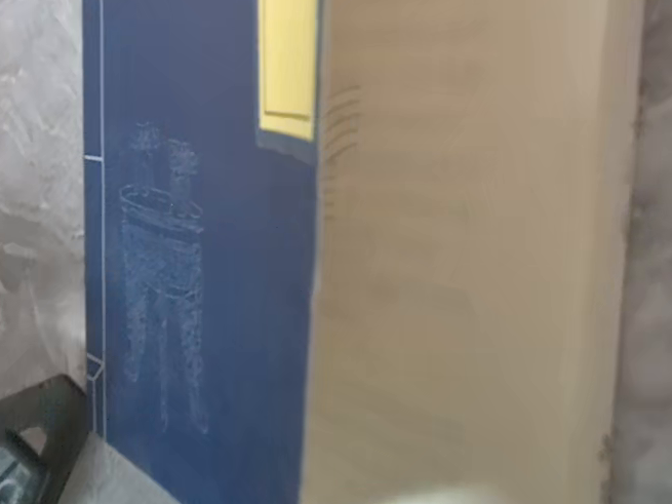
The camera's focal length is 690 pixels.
Q1. What is the direct line distance between point (128,59) and point (143,261)?
(A) 4.6 centimeters
(B) 3.1 centimeters
A1. A

Q2. What is the direct line distance between point (115,474) and point (26,172)?
(A) 9.4 centimeters
(B) 2.4 centimeters
(C) 18.5 centimeters
(D) 4.8 centimeters
A2. A

Q3. What is the direct line distance between point (187,348) and point (620,459)?
(A) 52.8 centimeters
(B) 29.4 centimeters
(C) 9.1 centimeters
(D) 16.4 centimeters
A3. C

Q4. Camera-wise, point (26,172) or point (620,459), which is closer?
(A) point (26,172)
(B) point (620,459)
A4. B

Q5. camera to point (69,46) distance pls
(A) 35.7 centimeters
(B) 19.2 centimeters
A5. B

